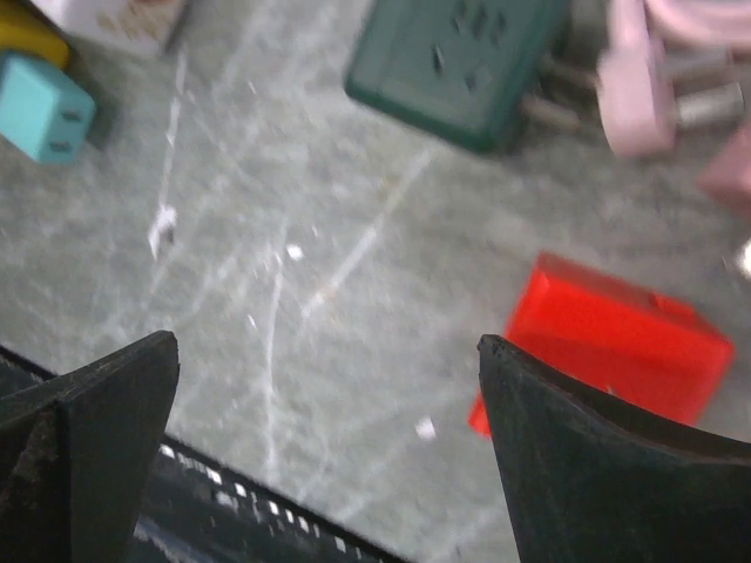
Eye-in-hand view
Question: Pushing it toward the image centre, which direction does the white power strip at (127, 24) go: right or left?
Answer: right

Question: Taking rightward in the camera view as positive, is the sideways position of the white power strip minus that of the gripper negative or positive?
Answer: negative

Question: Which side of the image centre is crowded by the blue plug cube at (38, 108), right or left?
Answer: left

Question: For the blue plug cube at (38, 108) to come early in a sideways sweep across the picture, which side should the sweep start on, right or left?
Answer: left

